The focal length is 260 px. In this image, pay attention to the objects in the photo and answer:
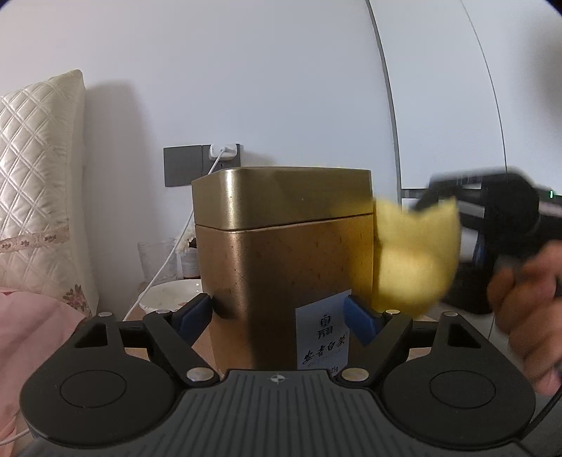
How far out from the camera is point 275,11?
0.528 m

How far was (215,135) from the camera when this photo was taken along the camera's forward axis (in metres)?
0.537

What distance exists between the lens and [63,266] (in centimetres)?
35.9

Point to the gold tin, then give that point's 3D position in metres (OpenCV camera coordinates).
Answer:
(281,253), at (0.001, 0.008, 0.113)

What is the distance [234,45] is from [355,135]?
1.263 feet

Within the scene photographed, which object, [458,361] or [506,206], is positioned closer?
[458,361]

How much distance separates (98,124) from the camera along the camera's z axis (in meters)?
0.449

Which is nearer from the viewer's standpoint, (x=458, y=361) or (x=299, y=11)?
(x=458, y=361)

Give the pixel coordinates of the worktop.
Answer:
[202,346]

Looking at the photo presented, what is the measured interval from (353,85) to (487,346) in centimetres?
72.0

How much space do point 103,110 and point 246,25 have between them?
1.333 ft

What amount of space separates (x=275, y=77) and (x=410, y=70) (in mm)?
403

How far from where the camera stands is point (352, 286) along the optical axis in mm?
135

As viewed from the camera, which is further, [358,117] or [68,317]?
[358,117]

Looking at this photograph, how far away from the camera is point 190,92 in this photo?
50.6 cm

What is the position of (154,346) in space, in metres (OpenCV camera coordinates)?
(-0.042, 0.038, 0.076)

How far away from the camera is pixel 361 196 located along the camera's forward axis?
133 millimetres

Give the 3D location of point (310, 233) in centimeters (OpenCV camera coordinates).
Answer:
(1.4, 0.0, 11.8)

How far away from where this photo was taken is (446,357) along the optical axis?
2.37 inches
